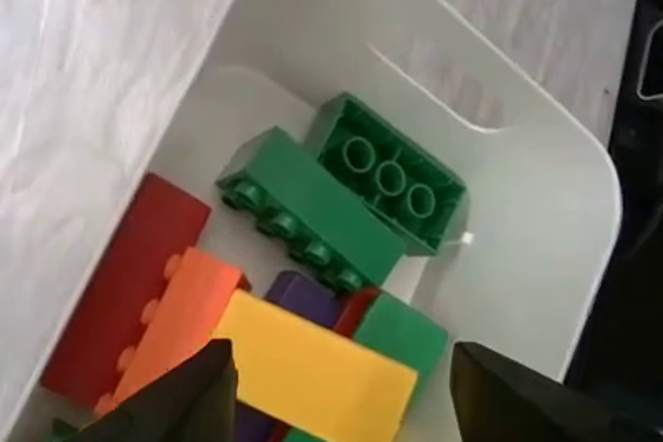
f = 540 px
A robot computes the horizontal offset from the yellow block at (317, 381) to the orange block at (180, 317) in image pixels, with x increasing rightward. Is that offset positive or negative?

negative

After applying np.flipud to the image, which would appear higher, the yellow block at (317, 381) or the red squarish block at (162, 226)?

the yellow block

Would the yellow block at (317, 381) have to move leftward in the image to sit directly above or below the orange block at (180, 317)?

yes

